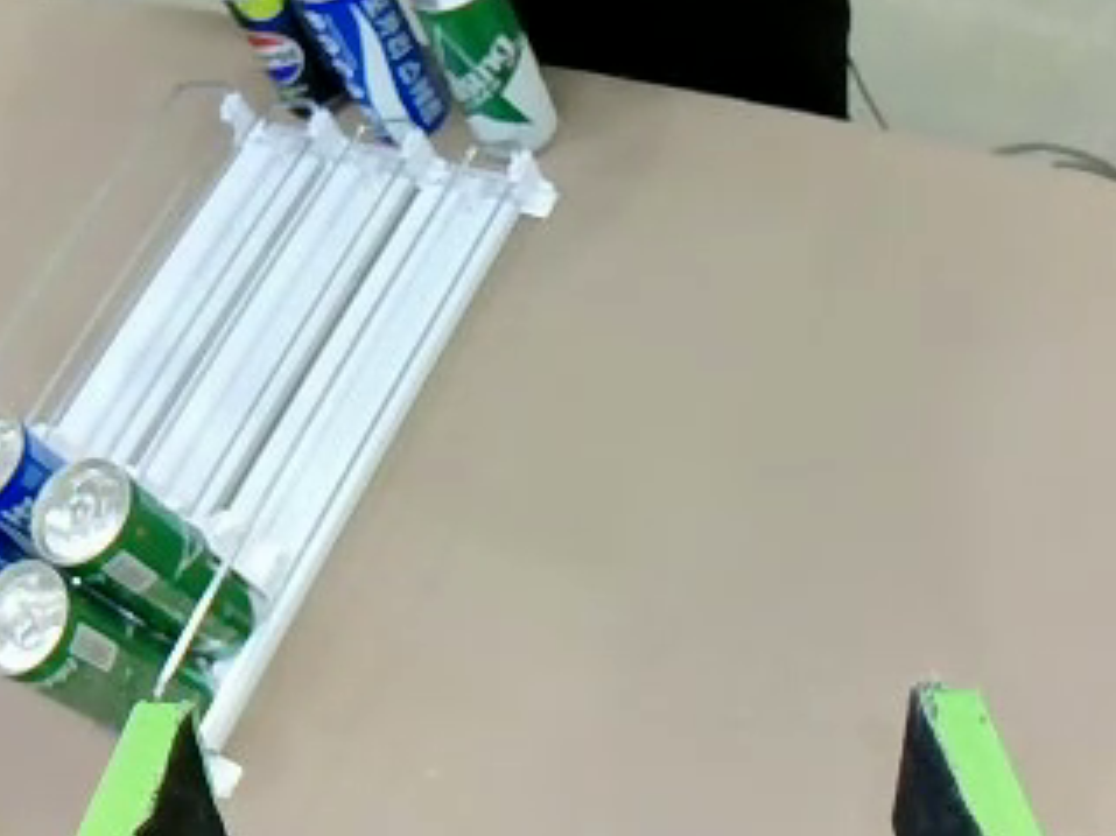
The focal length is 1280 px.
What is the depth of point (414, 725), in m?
0.583
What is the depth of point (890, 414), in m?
0.608
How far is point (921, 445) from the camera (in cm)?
59.5
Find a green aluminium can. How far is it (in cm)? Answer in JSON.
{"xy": [463, 1], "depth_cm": 65.4}
